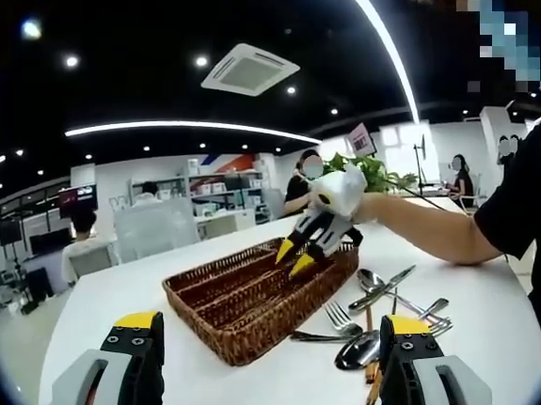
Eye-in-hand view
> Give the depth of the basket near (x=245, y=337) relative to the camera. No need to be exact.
17 centimetres.
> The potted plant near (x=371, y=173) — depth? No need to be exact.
69 centimetres.
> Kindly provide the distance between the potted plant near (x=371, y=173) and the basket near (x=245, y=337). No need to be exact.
71 centimetres.
